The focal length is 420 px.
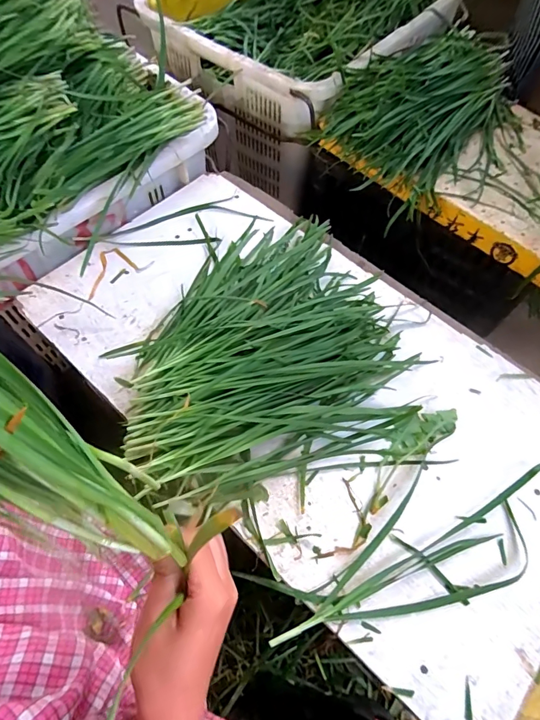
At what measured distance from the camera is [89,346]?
0.538 metres

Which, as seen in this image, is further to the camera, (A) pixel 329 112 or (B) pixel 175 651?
(A) pixel 329 112

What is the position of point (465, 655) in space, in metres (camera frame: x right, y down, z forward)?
(0.184, 0.277, 0.398)

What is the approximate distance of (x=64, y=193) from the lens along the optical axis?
53.6cm

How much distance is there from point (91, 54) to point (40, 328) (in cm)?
44.6

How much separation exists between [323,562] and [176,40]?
90.1 centimetres

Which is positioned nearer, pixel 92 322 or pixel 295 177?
pixel 92 322

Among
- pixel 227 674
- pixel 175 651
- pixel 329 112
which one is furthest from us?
pixel 329 112

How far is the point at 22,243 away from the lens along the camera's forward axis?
0.516m

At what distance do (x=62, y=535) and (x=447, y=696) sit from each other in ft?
1.292

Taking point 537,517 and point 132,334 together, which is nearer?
point 537,517

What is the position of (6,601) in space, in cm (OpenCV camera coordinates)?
(-20.6, 18.9, 33.1)

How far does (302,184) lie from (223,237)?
0.329 m

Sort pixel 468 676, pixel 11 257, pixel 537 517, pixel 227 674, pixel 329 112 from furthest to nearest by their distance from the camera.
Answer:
pixel 329 112
pixel 227 674
pixel 11 257
pixel 537 517
pixel 468 676

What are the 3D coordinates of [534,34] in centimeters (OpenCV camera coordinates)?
(55.8, -68.8, 89.4)

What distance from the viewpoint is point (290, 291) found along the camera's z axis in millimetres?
560

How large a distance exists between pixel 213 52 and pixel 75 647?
893mm

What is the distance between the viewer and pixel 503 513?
0.457m

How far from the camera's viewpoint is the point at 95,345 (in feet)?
1.770

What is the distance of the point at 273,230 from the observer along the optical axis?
2.107ft

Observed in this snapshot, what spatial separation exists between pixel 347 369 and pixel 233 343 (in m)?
0.141

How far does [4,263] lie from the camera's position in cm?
52.0

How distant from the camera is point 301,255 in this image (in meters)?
0.595
